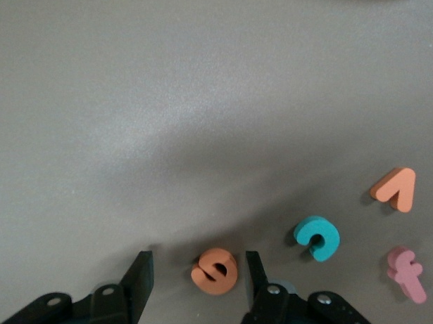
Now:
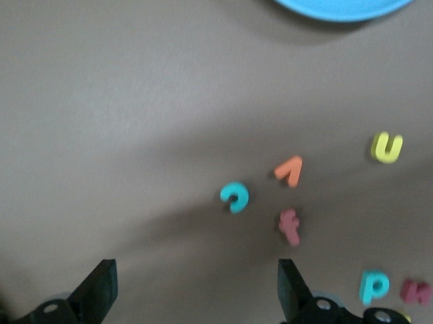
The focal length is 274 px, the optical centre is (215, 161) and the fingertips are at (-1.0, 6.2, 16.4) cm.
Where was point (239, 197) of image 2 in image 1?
[325, 239]
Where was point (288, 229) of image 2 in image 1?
[405, 279]
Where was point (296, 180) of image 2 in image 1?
[408, 203]
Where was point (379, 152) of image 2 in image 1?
out of view
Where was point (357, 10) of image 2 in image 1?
out of view
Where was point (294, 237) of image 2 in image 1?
[417, 291]
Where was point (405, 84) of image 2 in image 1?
out of view
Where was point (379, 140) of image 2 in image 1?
out of view
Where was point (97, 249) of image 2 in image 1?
out of view
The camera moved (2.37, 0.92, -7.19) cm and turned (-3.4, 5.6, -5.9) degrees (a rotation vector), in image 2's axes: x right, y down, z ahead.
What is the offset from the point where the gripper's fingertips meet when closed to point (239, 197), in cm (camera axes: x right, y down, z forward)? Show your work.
Match in image 1: (325, 239)
Lens distortion: small
Without the rotation = (325, 239) rotated by (3.4, -5.6, 5.9) degrees = (286, 229)
Shift in x = 286 - 239 = 47 px
Pixels from centre = 286 - 215 = 71 px
Depth = (focal length × move right - pixels from centre × move ahead) / shift = (274 × 2.37 - 71 × (-7.19)) / 47 = (649.38 - (-510.49)) / 47 = 1159.87 / 47 = 24.7 cm
Right of the camera = (x - centre x) × depth / focal length = (239 - 215) × 24.7 / 274 = 2.2 cm
Down from the camera = (y - centre y) × depth / focal length = (197 - 161) × 24.7 / 274 = 3.2 cm
Offset = (right, down, depth) - fingertips = (2.2, 3.2, 24.7) - (-1.0, 6.2, 16.4) = (3.2, -3.0, 8.3) cm
If I closed now, would that point be between the fingertips? no
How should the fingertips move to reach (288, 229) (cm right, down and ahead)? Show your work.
Match in image 1: (405, 279)
Lens distortion: small
Without the rotation = (405, 279) rotated by (3.4, -5.6, 5.9) degrees = (353, 270)
Shift in x = 353 - 288 = 65 px
Pixels from centre = 353 - 215 = 138 px
Depth = (focal length × move right - pixels from centre × move ahead) / shift = (274 × 2.37 - 138 × (-7.19)) / 65 = (649.38 - (-992.22)) / 65 = 1641.6 / 65 = 25.3 cm
Right of the camera = (x - centre x) × depth / focal length = (288 - 215) × 25.3 / 274 = 6.7 cm
Down from the camera = (y - centre y) × depth / focal length = (229 - 161) × 25.3 / 274 = 6.3 cm
Offset = (right, down, depth) - fingertips = (6.7, 6.3, 25.3) - (-1.0, 6.2, 16.4) = (7.7, 0.1, 8.9) cm
If I closed now, would that point be between the fingertips? no
